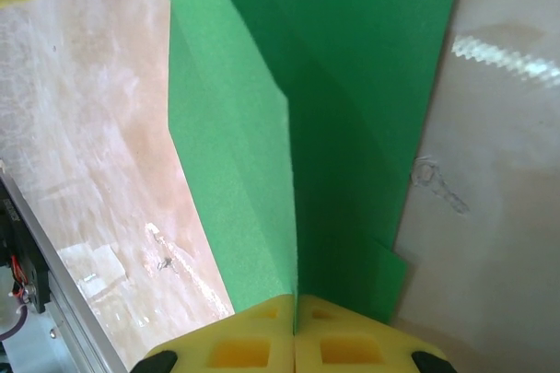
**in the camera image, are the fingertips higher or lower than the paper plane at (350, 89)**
lower

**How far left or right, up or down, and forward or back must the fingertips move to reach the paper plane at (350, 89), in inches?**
right: 0.5 in, then up: 2.1 in, then forward: 0.5 in

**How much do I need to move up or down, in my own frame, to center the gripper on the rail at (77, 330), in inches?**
down: 7.0 in

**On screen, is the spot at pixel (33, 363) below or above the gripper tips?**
below

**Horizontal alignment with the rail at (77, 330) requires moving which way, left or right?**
left

